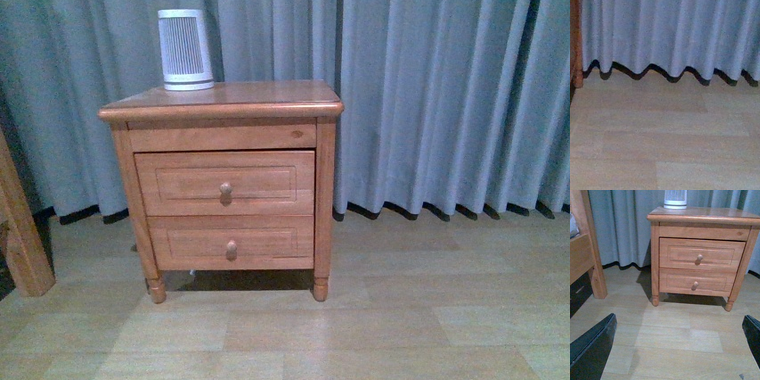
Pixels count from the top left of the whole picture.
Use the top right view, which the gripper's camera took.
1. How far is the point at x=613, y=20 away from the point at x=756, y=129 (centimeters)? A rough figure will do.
58 cm
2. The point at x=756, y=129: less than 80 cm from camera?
No
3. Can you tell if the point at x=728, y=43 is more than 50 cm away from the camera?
Yes
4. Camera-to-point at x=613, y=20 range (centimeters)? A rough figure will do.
104 cm
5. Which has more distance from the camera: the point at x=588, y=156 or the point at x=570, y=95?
The point at x=570, y=95
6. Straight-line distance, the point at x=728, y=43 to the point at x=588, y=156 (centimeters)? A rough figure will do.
60 cm
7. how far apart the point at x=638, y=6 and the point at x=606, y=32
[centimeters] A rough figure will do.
13 cm
